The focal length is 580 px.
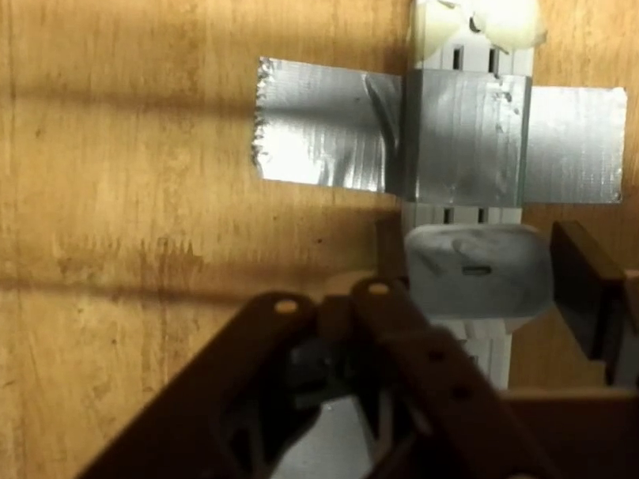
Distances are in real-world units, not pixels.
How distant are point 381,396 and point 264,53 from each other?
167 mm

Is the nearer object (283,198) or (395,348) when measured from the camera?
(395,348)

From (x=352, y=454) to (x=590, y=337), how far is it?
15.1 cm

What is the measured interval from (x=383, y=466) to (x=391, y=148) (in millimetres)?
168

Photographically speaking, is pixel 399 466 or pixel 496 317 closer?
pixel 399 466

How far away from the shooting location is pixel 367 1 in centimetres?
22.8

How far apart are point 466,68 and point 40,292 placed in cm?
19.4

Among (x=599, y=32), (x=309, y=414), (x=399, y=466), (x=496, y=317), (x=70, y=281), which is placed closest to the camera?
(x=399, y=466)

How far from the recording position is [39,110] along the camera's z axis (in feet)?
0.800

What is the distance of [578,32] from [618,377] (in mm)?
164

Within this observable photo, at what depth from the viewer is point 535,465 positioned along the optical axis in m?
0.070

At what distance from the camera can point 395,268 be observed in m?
0.138

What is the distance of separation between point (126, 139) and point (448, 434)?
202 millimetres

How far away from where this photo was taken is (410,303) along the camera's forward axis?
11.8 cm

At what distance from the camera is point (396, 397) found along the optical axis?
98 mm

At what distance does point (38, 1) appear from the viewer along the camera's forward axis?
9.34 inches

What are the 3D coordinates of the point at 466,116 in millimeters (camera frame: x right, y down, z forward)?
(53, -44, 204)

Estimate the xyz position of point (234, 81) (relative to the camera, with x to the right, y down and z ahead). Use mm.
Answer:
(-33, -63, 236)

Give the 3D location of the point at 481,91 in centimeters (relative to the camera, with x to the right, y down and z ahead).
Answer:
(5.8, -5.3, 20.2)

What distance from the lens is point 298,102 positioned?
23.5 cm

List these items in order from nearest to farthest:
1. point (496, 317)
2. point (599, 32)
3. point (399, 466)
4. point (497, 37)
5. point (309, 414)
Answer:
point (399, 466), point (309, 414), point (496, 317), point (497, 37), point (599, 32)

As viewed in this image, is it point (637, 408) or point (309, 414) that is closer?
point (637, 408)

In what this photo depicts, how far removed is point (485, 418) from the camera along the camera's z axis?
0.080 m
